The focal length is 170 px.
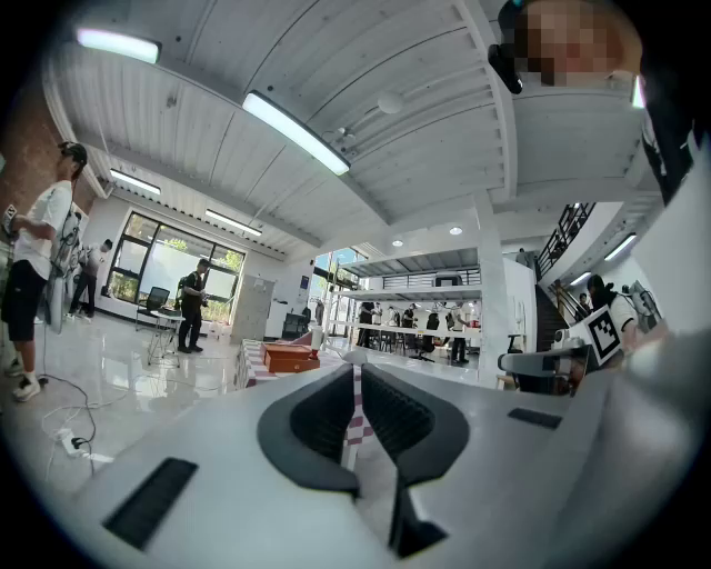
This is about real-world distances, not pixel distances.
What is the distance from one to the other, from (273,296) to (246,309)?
39.38 inches

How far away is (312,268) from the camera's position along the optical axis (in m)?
5.923

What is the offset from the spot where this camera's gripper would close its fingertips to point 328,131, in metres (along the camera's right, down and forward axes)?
(-0.292, -1.648, 1.275)

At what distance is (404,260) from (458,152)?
146.5 cm

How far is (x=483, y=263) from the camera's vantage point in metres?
1.709

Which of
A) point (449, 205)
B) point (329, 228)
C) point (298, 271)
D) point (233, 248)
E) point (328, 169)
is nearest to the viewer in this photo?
point (328, 169)

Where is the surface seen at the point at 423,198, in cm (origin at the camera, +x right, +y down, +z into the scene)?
(103.9, -130.6, 228.8)

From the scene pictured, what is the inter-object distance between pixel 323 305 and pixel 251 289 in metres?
2.661

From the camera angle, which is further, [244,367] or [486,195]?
[486,195]

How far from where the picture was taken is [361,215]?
293.9cm

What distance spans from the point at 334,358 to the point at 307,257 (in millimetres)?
3849

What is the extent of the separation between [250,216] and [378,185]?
96.22 inches

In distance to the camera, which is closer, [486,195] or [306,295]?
[486,195]

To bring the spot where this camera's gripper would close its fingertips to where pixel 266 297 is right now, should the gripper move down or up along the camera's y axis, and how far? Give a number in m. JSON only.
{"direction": "down", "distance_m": 0.322}

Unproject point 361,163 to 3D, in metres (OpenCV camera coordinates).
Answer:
(0.078, -1.525, 1.860)

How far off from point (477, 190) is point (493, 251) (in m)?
0.966

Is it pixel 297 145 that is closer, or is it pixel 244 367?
pixel 244 367

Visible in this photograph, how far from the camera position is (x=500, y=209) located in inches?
82.23

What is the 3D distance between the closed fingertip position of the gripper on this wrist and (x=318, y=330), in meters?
1.270

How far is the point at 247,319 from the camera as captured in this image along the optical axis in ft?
12.977

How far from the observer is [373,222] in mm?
3065

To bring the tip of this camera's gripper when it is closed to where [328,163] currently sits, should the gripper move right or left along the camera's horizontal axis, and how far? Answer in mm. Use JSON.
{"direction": "left", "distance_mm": 292}

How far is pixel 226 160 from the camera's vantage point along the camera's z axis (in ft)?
5.717

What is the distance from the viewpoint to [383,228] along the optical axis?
2.947 m

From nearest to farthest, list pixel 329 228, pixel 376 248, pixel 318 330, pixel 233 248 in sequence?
1. pixel 318 330
2. pixel 329 228
3. pixel 233 248
4. pixel 376 248

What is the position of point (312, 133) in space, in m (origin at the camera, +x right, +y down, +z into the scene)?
(-0.386, -1.360, 1.193)

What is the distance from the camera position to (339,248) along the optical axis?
3778 millimetres
